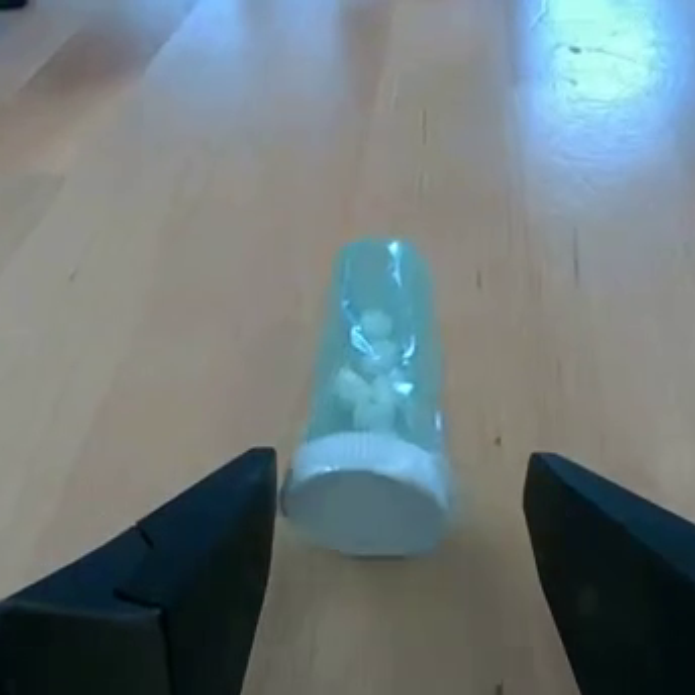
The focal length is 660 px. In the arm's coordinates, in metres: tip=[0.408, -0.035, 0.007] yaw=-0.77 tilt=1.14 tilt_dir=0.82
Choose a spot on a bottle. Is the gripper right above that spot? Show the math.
Bottle: pixel (376, 413)
Spot straight below the gripper: (405, 483)
Offset right in the picture ≈ -0.004 m
Offset up in the picture ≈ 0.007 m
Picture right, in the arm's axes = (cos(yaw), sin(yaw)) = (cos(-0.77), sin(-0.77)) = (0.718, -0.696)
Picture up, in the arm's axes = (-sin(yaw), cos(yaw)) = (0.696, 0.718)
Move = offset right × picture right + offset up × picture up = -0.004 × (0.718, -0.696) + 0.007 × (0.696, 0.718) = (0.002, 0.008) m
New position = tip + move = (0.408, -0.035) + (0.002, 0.008) = (0.410, -0.027) m
Distance to move = √(0.002² + 0.008²) = 0.008 m
Lined up (within 0.02 m)? 0.008 < 0.02, so yes
